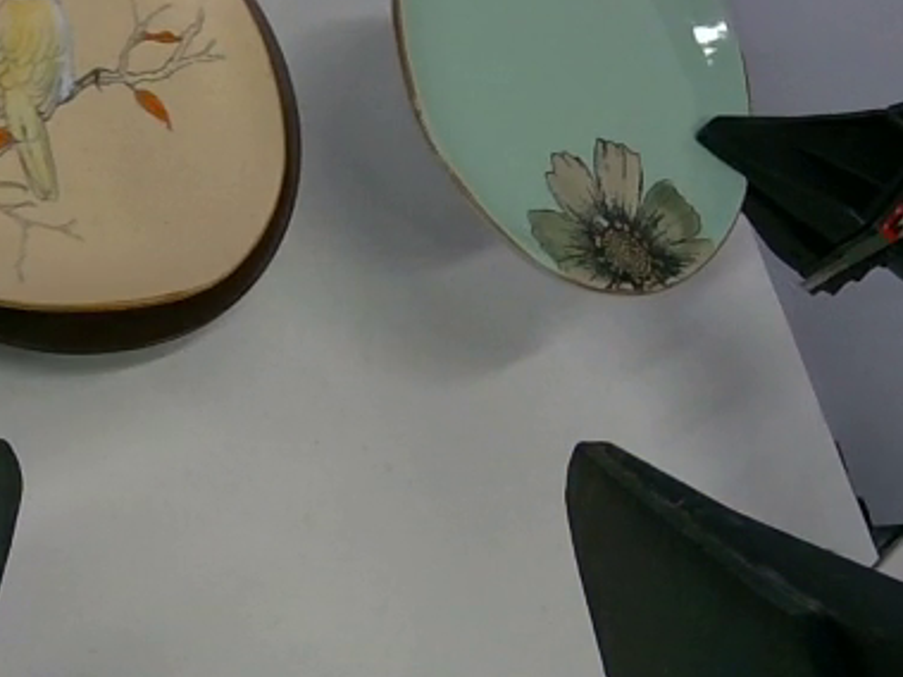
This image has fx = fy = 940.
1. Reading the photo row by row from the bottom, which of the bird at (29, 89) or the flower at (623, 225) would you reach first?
the flower
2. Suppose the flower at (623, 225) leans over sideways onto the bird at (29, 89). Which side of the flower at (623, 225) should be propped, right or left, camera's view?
left
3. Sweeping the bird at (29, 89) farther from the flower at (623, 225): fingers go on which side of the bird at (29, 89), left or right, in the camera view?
right
